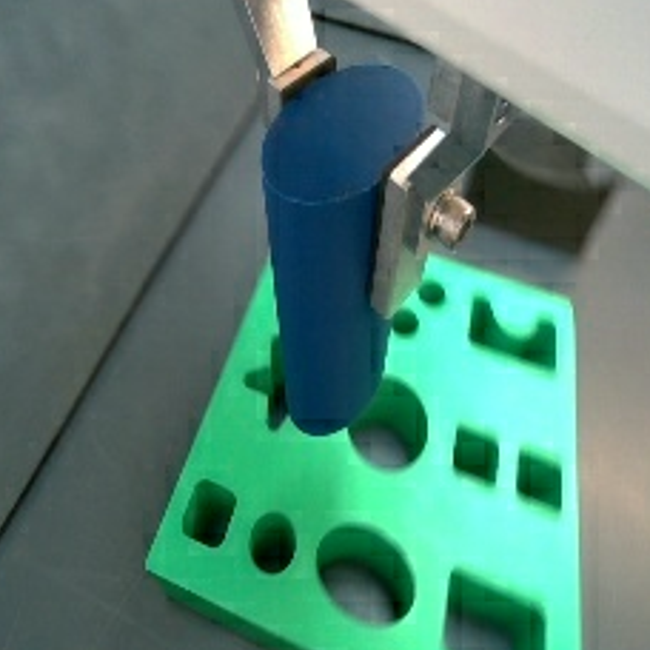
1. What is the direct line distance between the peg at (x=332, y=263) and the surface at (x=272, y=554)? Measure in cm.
approximately 20.9 centimetres
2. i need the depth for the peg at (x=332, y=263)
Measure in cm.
approximately 12.4 centimetres
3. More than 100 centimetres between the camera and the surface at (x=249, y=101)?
no
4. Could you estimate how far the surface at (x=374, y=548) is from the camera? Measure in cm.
approximately 26.9 centimetres
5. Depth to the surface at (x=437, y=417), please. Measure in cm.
approximately 29.2 centimetres
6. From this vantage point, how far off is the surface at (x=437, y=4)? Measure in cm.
approximately 7.2 centimetres
